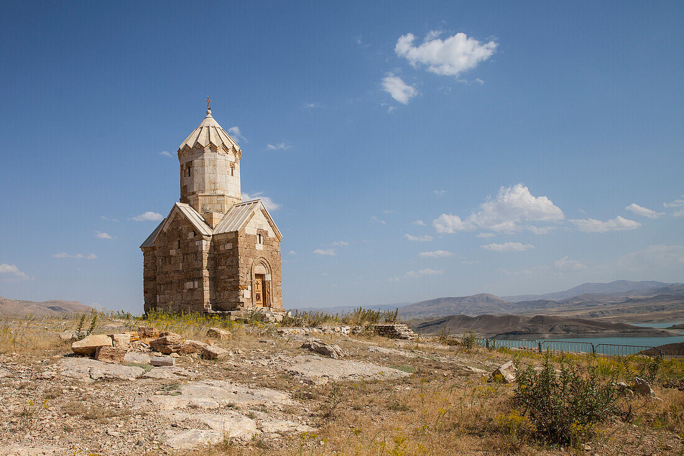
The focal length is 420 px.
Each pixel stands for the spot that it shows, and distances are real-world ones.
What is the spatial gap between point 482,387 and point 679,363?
7546mm

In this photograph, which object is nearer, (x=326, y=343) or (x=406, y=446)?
(x=406, y=446)

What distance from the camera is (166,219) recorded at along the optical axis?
1830 cm

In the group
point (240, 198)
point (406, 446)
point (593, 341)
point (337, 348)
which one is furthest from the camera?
point (593, 341)

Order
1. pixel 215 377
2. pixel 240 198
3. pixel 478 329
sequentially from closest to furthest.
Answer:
1. pixel 215 377
2. pixel 240 198
3. pixel 478 329

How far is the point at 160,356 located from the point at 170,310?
8.11 metres

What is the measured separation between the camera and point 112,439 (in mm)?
4684

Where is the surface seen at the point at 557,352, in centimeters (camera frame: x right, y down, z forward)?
(801, 462, 1558)

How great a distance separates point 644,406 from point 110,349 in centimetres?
962

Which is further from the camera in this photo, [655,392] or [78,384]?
[655,392]

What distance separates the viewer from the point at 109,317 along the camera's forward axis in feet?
51.8

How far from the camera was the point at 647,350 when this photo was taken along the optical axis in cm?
1828

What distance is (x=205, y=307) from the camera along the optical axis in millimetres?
16516

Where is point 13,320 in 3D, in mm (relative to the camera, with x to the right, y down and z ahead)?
(-10402, 2938, 13289)

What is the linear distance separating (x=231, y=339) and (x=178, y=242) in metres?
7.60

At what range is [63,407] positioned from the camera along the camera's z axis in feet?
17.8

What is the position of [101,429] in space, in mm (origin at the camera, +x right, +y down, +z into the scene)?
(-2818, 2363, 4914)

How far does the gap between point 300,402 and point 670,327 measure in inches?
1984

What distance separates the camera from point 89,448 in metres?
4.43

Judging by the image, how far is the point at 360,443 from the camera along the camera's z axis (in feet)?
17.0

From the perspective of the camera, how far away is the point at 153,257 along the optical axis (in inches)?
734

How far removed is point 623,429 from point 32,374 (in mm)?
9082
